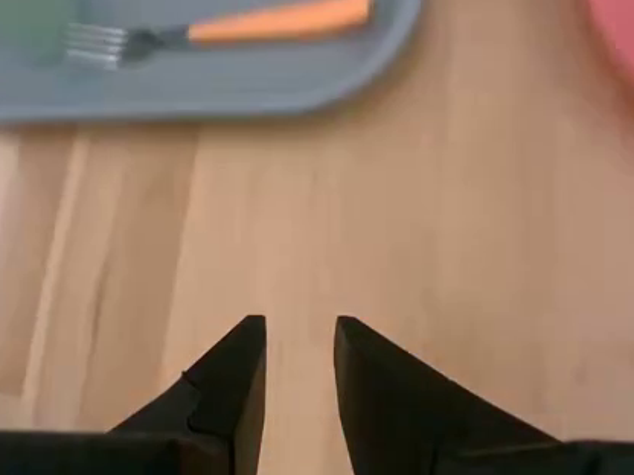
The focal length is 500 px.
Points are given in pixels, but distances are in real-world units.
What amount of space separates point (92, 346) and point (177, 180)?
125mm

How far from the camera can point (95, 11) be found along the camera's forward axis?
0.369 m

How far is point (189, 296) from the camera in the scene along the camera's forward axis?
305 mm

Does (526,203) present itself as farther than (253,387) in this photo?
Yes

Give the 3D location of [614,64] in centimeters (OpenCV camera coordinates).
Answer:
(15.9, -9.3, 28.9)

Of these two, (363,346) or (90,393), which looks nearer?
(363,346)

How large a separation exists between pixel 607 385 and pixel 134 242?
280 mm

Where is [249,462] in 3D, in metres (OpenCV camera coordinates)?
(-0.011, 0.035, 0.075)

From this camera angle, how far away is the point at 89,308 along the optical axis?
0.315 m

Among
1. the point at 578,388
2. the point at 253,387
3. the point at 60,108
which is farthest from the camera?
the point at 60,108

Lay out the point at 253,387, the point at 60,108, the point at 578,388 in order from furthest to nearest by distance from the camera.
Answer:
1. the point at 60,108
2. the point at 578,388
3. the point at 253,387

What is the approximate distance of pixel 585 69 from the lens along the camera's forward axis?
297 millimetres

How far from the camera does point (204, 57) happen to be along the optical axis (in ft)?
1.170

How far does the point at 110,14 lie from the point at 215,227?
19.6 centimetres

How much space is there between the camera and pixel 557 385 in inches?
10.00

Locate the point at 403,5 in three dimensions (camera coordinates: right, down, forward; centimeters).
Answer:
(5.1, -14.3, 31.6)

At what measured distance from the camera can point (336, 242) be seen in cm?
29.8

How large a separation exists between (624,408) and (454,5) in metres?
0.252

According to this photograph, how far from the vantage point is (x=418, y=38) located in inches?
13.00

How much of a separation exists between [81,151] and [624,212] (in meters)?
0.350

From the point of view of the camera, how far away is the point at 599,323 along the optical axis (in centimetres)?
26.0

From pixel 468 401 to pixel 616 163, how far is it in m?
0.259
